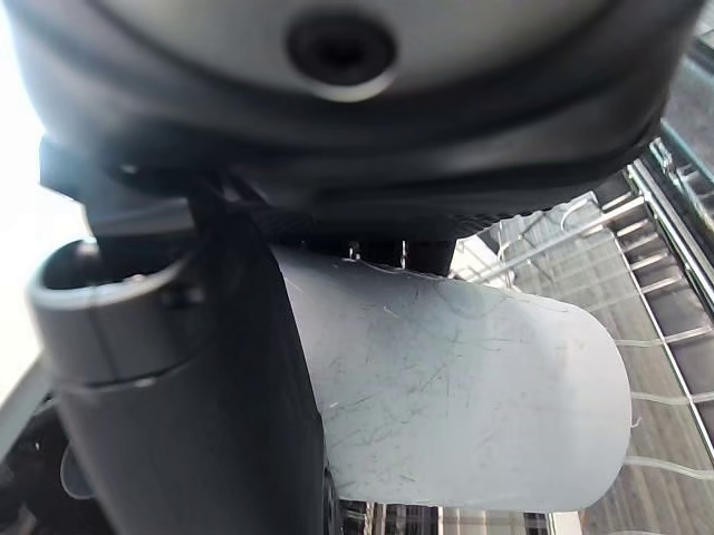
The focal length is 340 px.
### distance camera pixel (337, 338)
8.6cm

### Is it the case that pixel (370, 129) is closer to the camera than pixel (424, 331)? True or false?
True

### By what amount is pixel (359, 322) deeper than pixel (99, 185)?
4.0cm

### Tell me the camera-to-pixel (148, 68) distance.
4.1cm

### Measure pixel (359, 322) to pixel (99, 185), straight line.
6.0cm

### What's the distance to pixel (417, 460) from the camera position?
8.6cm

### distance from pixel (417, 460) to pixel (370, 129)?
7.9cm

